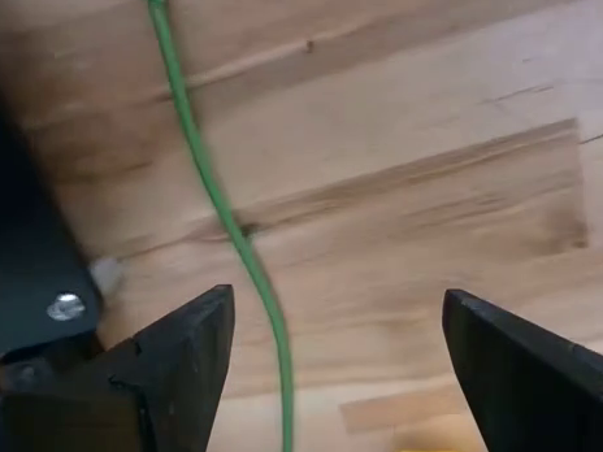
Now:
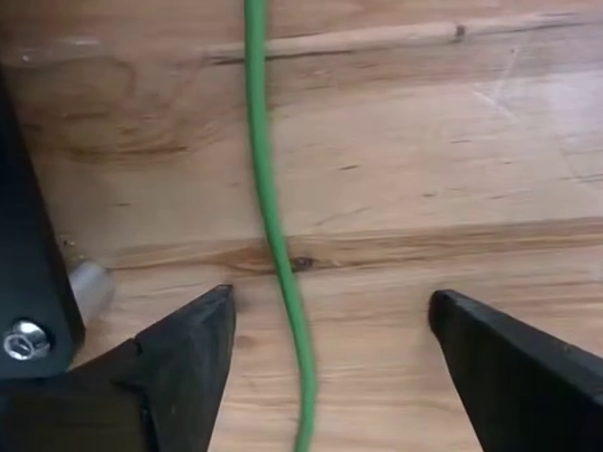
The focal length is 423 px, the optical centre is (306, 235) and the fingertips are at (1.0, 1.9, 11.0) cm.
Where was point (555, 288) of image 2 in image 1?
[440, 210]
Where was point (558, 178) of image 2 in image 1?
[413, 128]
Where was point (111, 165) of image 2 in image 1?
[104, 184]
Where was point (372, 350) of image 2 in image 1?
[319, 285]
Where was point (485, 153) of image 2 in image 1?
[356, 121]
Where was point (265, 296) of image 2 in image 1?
[227, 259]
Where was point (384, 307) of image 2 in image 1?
[319, 249]
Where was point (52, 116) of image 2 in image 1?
[61, 159]
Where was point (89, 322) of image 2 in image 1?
[108, 298]
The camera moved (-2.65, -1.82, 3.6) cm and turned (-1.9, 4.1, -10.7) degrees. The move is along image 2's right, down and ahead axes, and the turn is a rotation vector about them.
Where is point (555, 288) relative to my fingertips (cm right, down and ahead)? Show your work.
Same point in image 1: (440, 210)
Lens distortion: small
Corrected for the turn = (440, 210) rotated by (1.9, -4.1, 10.7) degrees = (411, 219)
Parallax in x = 411 - 555 = -144 px
Pixels from centre = 411 - 306 = 105 px
Depth = (focal length × move right - pixels from centre × move ahead) / parallax = (423 × (-2.65) - 105 × 3.6) / (-144) = (-1120.95 - 378) / (-144) = -1498.95 / (-144) = 10.4 cm
Right of the camera = (x - centre x) × depth / focal length = (555 - 306) × 10.4 / 423 = 6.1 cm
Down from the camera = (y - centre y) × depth / focal length = (288 - 235) × 10.4 / 423 = 1.3 cm
From the fingertips = (right, down, depth) - fingertips = (6.1, 1.3, 10.4) - (1.0, 1.9, 11.0) = (5.1, -0.6, -0.6) cm
Would closing now pinch that exact spot? no
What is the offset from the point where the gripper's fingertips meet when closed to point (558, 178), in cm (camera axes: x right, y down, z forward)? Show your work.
Same point in image 1: (413, 128)
Lens distortion: small
Corrected for the turn = (413, 128) rotated by (1.9, -4.1, 10.7) degrees = (401, 134)
Parallax in x = 401 - 558 = -157 px
Pixels from centre = 401 - 306 = 95 px
Depth = (focal length × move right - pixels from centre × move ahead) / parallax = (423 × (-2.65) - 95 × 3.6) / (-157) = (-1120.95 - 342) / (-157) = -1462.95 / (-157) = 9.3 cm
Right of the camera = (x - centre x) × depth / focal length = (558 - 306) × 9.3 / 423 = 5.5 cm
Down from the camera = (y - centre y) × depth / focal length = (178 - 235) × 9.3 / 423 = -1.3 cm
From the fingertips = (right, down, depth) - fingertips = (5.5, -1.3, 9.3) - (1.0, 1.9, 11.0) = (4.5, -3.2, -1.7) cm
Would closing now pinch that exact spot? no
